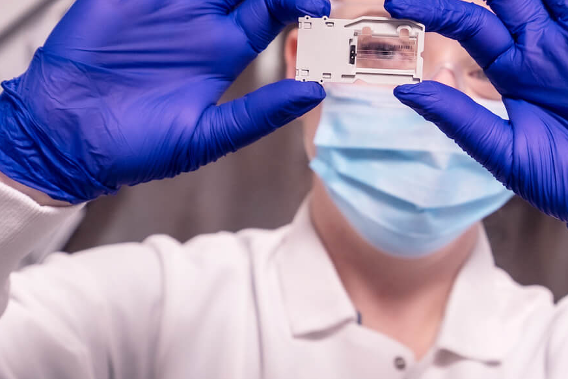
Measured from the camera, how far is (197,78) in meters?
0.79

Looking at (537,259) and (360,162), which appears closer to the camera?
(360,162)

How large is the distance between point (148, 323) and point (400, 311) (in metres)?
0.26

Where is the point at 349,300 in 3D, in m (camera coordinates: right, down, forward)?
(0.07, 0.11, 1.00)

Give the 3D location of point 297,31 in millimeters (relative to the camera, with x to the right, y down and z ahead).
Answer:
(12, -136, 849)

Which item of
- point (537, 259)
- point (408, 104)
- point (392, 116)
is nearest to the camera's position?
point (408, 104)

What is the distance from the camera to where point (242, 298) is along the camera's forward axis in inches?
40.8

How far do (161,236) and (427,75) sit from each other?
0.41 meters

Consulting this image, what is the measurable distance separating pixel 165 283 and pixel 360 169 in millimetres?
260

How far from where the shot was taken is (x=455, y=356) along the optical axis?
988 millimetres

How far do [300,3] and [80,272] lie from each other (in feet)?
1.35

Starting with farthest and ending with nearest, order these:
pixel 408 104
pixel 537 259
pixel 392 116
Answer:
1. pixel 537 259
2. pixel 392 116
3. pixel 408 104

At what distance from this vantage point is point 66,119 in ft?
2.44

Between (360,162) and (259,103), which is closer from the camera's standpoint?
(259,103)

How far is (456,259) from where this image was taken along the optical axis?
103 cm

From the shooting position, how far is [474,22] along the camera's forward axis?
741 millimetres

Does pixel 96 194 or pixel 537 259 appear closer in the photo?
pixel 96 194

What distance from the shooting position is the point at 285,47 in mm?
1068

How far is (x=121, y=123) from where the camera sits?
753mm

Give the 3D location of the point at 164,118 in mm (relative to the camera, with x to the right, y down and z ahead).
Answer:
(-90, -54, 760)

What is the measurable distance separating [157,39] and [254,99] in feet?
0.31

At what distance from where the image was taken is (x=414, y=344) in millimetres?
1022

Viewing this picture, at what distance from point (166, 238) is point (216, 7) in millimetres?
375
